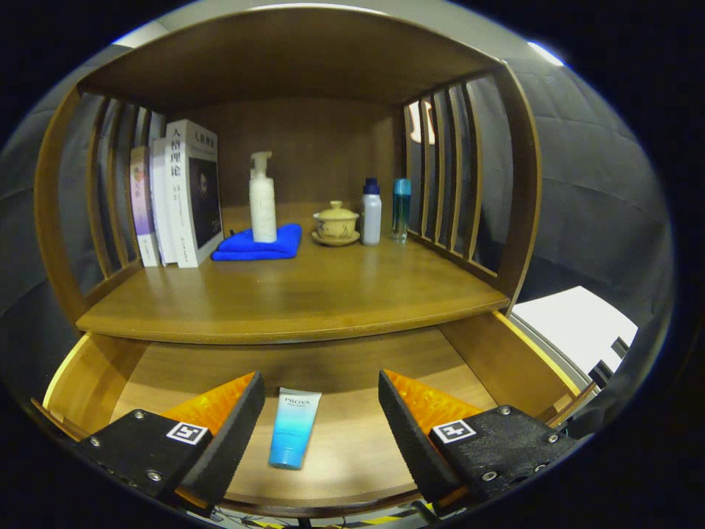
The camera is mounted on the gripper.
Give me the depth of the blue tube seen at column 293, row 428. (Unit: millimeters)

182 millimeters.

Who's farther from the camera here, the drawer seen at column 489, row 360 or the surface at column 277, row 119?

The surface at column 277, row 119.

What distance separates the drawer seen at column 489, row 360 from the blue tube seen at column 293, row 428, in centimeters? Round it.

25 centimeters.

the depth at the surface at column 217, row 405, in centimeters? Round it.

8 centimeters.

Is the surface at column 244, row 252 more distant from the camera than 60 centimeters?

Nope.

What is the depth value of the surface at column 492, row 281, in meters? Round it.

0.29 meters.

